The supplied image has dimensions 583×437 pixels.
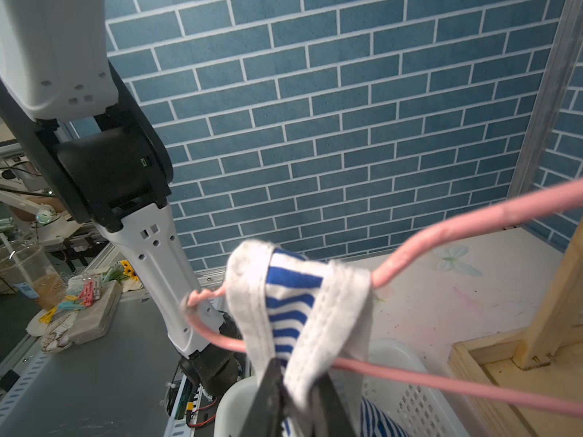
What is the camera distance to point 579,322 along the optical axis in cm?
37.9

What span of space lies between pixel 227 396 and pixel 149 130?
0.301 m

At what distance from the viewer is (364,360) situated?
7.9 cm

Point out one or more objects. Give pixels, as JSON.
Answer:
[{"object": "pink wire hanger", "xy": [484, 217]}]

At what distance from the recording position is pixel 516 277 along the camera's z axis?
523 mm

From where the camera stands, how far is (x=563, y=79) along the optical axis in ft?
1.734

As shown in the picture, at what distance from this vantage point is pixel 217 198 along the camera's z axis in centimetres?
59.5

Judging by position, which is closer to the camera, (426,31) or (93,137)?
(93,137)

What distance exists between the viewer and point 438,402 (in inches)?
10.67

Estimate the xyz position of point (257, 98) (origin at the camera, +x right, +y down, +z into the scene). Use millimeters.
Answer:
(-70, -226, 506)

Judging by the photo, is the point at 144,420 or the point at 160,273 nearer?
the point at 160,273

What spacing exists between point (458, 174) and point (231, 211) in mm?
580

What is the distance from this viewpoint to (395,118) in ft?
1.811

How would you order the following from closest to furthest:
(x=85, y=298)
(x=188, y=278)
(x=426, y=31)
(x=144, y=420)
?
1. (x=188, y=278)
2. (x=144, y=420)
3. (x=426, y=31)
4. (x=85, y=298)

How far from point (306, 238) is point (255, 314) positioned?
599 mm

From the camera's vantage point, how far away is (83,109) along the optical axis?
18.9 centimetres

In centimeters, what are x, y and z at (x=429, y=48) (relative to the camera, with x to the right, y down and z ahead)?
(27.0, -31.1, 49.8)

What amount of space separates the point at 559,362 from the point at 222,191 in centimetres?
66.9
